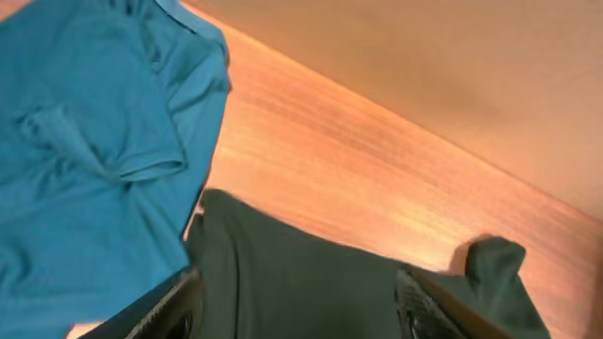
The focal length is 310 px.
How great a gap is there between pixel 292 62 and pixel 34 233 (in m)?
0.370

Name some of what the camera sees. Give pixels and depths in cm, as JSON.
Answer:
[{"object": "black cloth", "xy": [311, 282], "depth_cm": 36.1}]

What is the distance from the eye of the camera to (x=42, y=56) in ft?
1.075

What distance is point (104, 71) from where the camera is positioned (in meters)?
0.341

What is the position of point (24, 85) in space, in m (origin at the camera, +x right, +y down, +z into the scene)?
(-0.286, -0.087, 0.311)

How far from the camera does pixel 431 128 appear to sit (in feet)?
1.685

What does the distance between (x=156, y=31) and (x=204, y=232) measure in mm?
251

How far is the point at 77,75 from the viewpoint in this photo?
0.331 meters

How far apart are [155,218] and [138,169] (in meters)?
0.055

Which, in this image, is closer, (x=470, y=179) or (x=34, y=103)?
(x=34, y=103)

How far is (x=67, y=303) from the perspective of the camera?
276 mm

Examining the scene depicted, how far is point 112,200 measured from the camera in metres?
0.312

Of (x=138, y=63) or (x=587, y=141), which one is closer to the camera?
(x=138, y=63)

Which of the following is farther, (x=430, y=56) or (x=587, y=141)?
(x=587, y=141)

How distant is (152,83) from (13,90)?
12.8 centimetres

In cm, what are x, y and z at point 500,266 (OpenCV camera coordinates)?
(30.2, 14.5, 45.9)

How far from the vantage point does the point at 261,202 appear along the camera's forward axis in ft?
1.251

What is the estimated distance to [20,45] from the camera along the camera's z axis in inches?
12.84
